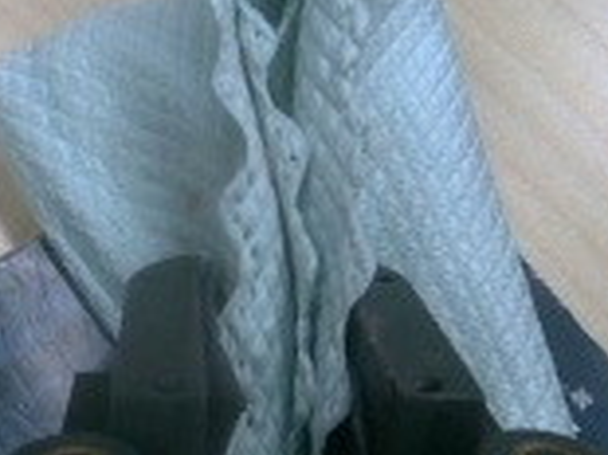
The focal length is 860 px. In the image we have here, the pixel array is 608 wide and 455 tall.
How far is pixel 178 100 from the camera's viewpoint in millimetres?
100

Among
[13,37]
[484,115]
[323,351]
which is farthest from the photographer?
[484,115]

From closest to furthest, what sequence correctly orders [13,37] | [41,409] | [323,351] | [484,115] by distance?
[323,351], [41,409], [13,37], [484,115]

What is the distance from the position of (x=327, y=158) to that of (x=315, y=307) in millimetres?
16

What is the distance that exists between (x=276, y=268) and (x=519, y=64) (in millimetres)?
98

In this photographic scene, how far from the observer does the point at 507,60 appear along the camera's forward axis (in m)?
0.167

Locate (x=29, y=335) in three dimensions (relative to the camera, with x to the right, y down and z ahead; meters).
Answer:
(-0.037, 0.015, 0.111)

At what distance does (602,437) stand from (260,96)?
2.85 inches

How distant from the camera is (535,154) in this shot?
0.521 feet

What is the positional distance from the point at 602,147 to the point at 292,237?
94 mm

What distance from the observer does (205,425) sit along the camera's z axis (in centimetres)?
7.1

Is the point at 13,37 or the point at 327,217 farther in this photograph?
the point at 13,37

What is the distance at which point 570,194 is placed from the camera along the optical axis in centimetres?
15.7

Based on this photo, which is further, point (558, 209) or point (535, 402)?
point (558, 209)

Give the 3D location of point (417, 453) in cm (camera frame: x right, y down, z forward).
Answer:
(0.9, 1.9, 7.2)

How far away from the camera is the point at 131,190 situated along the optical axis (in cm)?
9.8

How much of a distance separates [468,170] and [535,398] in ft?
0.092

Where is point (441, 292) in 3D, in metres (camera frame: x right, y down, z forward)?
(0.015, 0.008, 0.101)

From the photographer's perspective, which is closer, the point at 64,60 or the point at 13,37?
the point at 64,60

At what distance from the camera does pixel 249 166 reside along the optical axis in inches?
3.45

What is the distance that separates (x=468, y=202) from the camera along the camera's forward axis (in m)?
0.106

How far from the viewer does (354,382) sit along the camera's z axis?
0.082m

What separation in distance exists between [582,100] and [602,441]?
0.069 m
